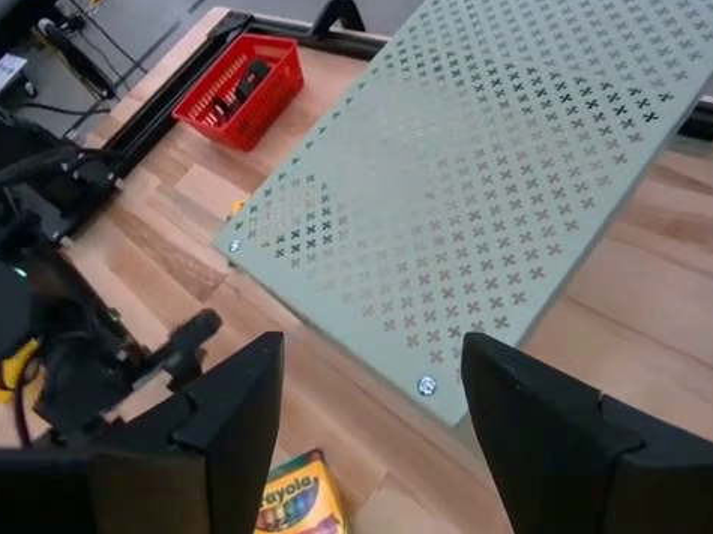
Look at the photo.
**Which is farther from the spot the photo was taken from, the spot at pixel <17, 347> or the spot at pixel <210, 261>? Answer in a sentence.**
It's the spot at pixel <210, 261>.

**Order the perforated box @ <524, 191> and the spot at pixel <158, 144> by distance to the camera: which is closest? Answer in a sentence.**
The perforated box @ <524, 191> is the nearer one.

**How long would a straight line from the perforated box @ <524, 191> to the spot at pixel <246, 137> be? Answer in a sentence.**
My estimate is 16.1 in.

